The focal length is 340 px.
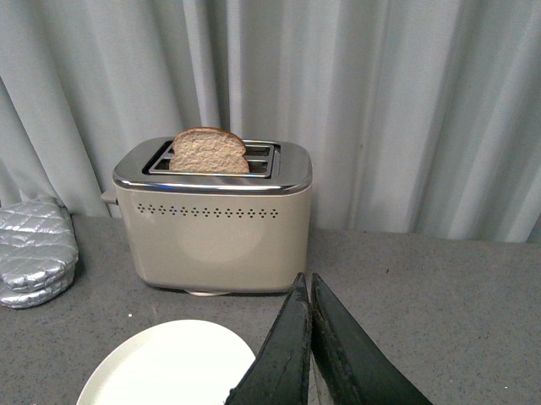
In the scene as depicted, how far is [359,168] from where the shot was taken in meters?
0.614

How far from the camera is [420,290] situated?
0.497 meters

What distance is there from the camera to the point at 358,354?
0.220ft

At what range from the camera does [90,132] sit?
600 mm

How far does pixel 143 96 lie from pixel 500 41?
1.730ft

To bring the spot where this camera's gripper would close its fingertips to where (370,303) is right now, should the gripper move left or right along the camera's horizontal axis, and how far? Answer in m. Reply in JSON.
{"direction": "right", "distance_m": 0.133}

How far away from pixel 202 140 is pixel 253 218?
0.118 metres

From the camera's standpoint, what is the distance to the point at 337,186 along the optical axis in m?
0.611

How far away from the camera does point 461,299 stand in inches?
19.02

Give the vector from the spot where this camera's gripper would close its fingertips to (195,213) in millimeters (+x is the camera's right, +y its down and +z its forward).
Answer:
(-97, -14, 300)

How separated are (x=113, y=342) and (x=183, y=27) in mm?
450

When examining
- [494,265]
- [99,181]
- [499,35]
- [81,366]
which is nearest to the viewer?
[81,366]

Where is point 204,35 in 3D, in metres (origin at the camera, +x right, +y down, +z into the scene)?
(-0.097, -0.252, 0.490)

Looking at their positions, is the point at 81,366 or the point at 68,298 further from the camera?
the point at 68,298

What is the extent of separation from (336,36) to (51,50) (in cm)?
43.8

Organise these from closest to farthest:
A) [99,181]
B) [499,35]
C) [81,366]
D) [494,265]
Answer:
[81,366] < [499,35] < [494,265] < [99,181]

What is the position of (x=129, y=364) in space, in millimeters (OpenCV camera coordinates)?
(-162, 181, 382)

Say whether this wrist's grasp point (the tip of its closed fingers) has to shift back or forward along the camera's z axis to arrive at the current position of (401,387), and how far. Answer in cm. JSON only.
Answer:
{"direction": "back", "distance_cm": 4.1}

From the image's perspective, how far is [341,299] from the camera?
479mm

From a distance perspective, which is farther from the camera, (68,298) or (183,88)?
(183,88)

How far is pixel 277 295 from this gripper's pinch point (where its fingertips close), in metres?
0.399

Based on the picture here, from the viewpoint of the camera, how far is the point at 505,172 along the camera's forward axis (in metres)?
0.575

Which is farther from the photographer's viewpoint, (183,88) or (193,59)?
(183,88)

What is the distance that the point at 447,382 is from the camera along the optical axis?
373 millimetres

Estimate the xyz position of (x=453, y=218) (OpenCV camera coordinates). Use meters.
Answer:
(0.330, 0.022, 0.604)

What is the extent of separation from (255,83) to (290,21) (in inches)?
4.05

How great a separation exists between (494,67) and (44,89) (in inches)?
26.98
